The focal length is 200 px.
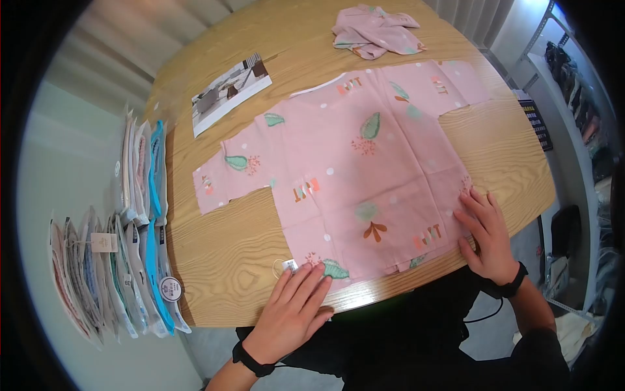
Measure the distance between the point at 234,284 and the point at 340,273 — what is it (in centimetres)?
20.9

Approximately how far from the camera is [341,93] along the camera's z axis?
1.112 feet

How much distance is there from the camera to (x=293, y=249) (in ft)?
1.05

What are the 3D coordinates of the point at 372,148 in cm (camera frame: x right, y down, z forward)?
(8.0, -8.9, 31.4)

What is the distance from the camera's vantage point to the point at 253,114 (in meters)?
0.38

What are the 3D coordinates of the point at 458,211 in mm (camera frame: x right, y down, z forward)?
(218, 13, 269)

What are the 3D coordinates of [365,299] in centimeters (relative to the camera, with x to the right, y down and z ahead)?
(6.7, 15.3, 28.9)

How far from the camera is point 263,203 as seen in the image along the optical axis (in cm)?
34.2

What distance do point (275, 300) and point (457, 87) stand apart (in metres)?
0.52

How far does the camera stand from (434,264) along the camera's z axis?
0.27 metres

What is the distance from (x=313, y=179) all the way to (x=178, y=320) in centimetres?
46.2

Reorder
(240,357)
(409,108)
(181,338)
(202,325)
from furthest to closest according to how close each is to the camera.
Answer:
(181,338) > (202,325) > (409,108) > (240,357)

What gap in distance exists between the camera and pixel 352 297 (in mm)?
292

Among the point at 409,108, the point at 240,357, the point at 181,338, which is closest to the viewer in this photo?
the point at 240,357

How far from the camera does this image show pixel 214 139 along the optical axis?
39.4cm

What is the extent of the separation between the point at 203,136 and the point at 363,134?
1.217ft

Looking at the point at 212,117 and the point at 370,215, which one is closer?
the point at 370,215

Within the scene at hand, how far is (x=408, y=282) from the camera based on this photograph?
0.28m

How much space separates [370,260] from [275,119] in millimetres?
309

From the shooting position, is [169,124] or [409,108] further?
[169,124]

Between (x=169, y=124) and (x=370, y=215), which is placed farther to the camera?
(x=169, y=124)

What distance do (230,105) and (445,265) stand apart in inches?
21.58

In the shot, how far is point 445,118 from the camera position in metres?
0.29
